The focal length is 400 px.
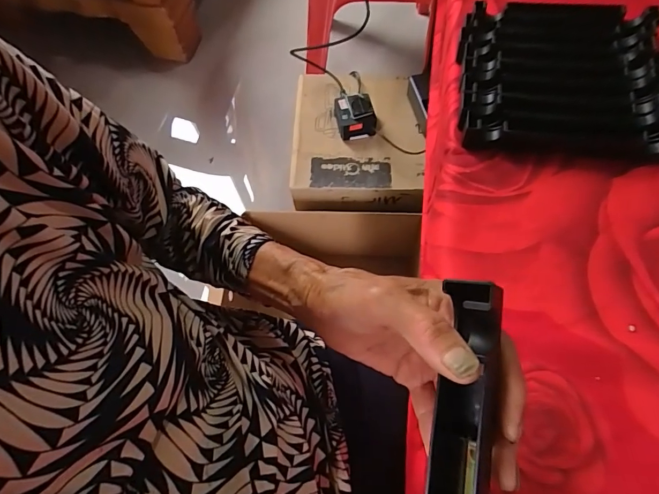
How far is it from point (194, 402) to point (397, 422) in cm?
32.0

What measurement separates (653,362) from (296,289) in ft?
0.933

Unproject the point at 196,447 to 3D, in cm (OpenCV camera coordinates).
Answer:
(-8.1, 12.2, 24.5)

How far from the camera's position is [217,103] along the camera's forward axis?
149.2cm

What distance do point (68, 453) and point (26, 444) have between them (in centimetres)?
2.3

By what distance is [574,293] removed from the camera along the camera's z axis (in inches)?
13.61

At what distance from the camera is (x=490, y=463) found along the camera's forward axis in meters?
0.201

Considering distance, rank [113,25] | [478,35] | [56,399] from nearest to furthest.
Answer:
[56,399], [478,35], [113,25]

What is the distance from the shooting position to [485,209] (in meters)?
0.390

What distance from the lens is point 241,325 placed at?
38.2 cm

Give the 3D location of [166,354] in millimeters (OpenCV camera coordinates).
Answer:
(-94, 62, 232)

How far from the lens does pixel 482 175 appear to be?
40.4cm

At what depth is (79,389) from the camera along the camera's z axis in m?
0.182

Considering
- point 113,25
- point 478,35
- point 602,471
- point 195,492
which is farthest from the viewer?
point 113,25

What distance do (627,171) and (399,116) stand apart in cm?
56.3

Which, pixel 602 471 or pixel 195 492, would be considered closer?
pixel 195 492

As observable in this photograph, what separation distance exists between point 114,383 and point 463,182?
0.342m

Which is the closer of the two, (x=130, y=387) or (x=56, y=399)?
(x=56, y=399)

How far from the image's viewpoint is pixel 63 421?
0.560 feet

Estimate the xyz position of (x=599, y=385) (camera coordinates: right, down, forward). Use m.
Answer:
(0.205, 0.105, 0.305)

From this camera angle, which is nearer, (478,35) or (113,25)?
(478,35)

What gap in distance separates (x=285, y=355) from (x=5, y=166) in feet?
0.839

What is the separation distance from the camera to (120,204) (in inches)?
10.61
